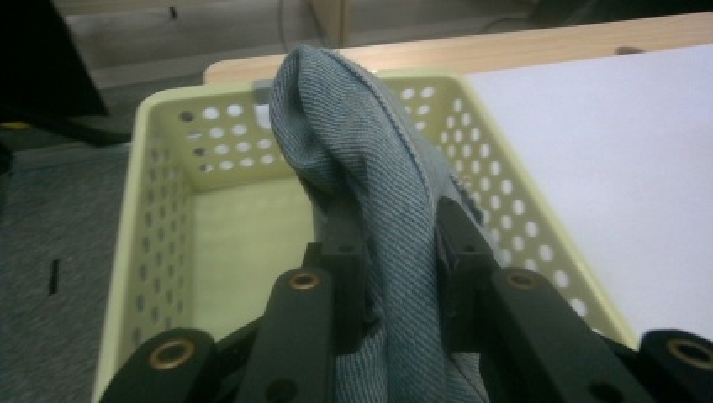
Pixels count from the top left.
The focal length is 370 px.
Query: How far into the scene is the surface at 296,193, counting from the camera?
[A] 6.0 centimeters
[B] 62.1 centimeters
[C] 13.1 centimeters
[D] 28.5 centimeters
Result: [D]
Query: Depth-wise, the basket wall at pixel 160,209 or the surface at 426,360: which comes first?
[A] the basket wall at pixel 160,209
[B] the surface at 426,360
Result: [B]
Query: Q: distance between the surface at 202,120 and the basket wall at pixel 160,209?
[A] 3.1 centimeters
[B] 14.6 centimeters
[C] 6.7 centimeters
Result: [C]
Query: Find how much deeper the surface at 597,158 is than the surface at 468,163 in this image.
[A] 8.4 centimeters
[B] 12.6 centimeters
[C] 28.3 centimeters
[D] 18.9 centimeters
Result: [A]
